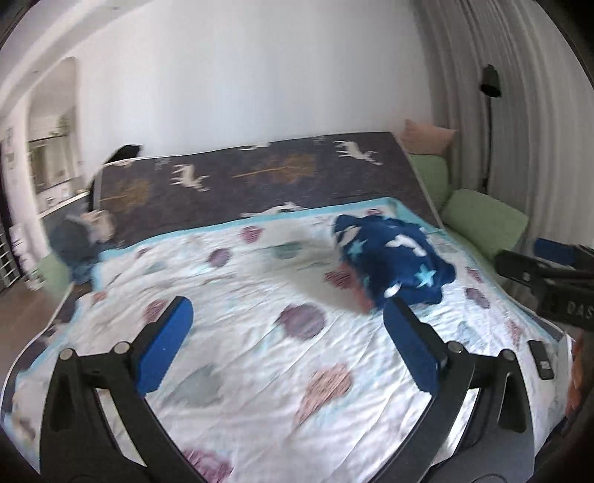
Q: How much distance separates the camera from the spot at [464, 172] in millimetres?
A: ~1090 mm
Q: How far is the spot at [228, 237] from where the picture was taken in millimetres?
A: ~902 mm
Q: How far does the camera sit from the spot at [129, 207] in millimetres?
A: ~1028 mm
Q: is the spot at [431, 314] behind the spot at [331, 54] depth-wise
A: no
